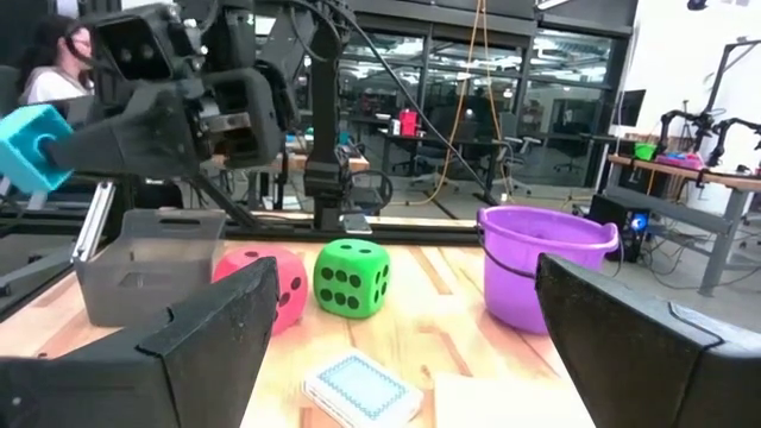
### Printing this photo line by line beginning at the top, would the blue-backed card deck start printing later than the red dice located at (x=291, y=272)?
Yes.

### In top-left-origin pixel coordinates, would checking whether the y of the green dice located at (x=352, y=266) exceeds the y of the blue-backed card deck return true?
No.

